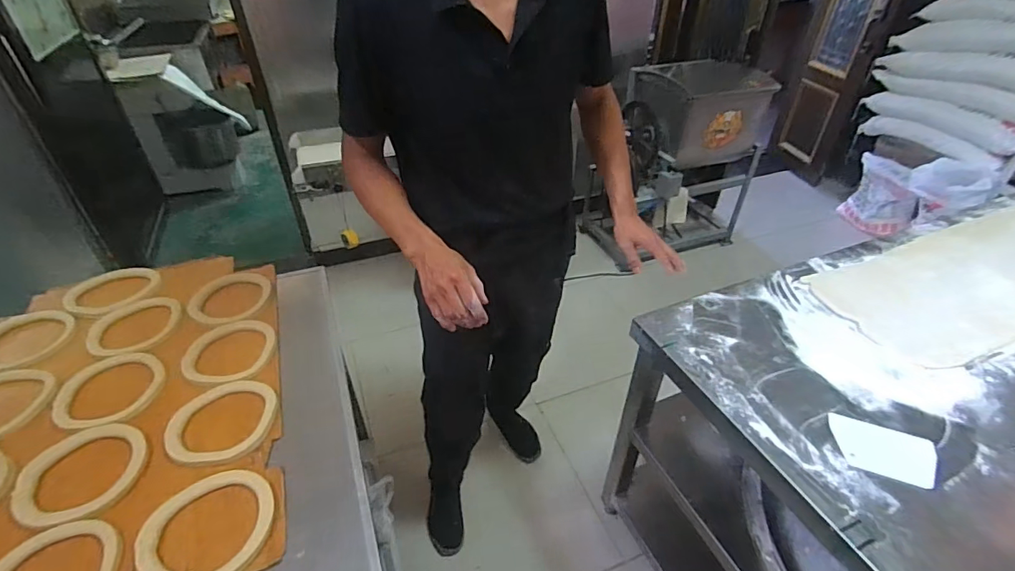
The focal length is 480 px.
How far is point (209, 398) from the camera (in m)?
0.769
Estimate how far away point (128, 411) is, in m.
0.845
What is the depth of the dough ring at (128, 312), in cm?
96.4
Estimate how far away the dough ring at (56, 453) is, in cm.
71.8
